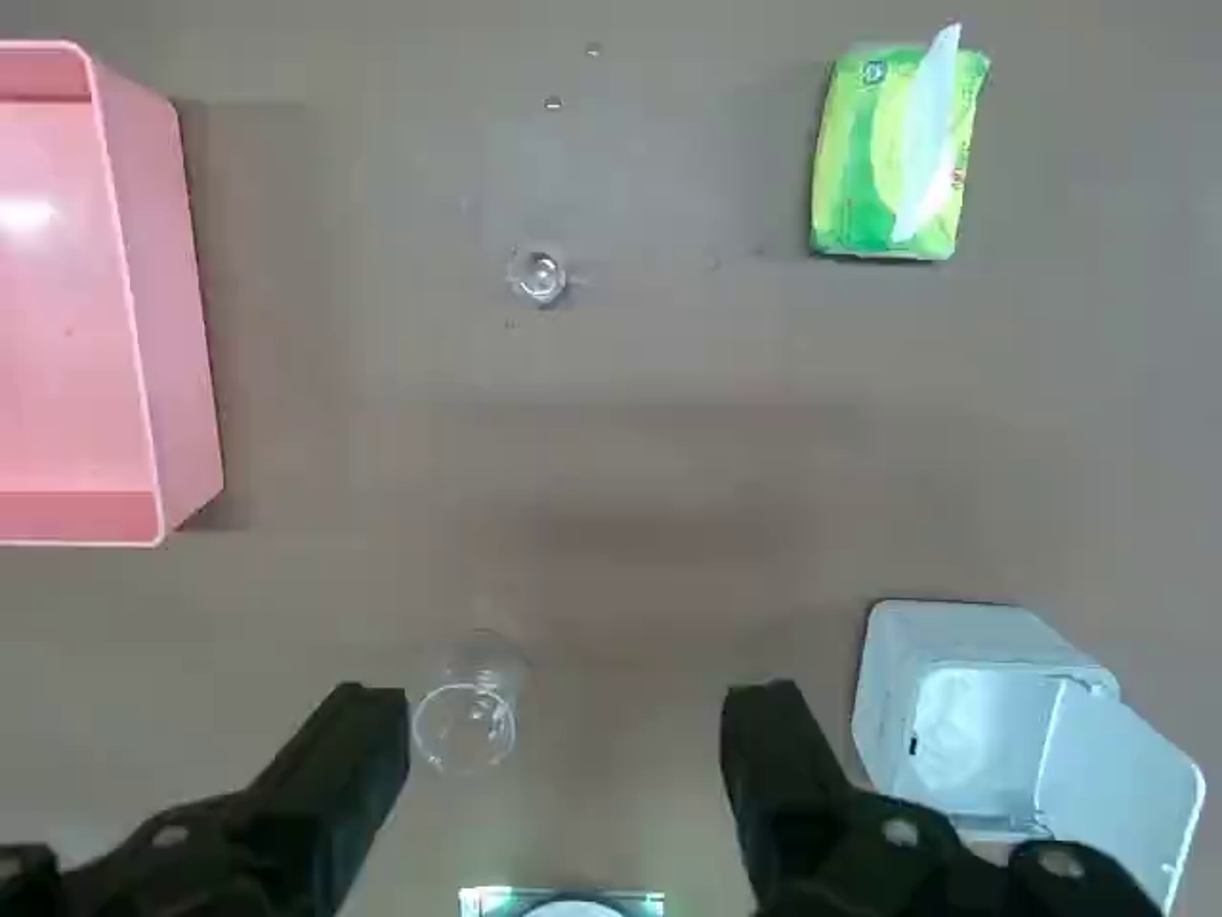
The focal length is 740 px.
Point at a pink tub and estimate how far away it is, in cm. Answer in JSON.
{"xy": [107, 411], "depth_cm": 59.5}
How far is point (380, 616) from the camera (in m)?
0.640
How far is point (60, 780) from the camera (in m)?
0.684
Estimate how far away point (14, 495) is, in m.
0.602
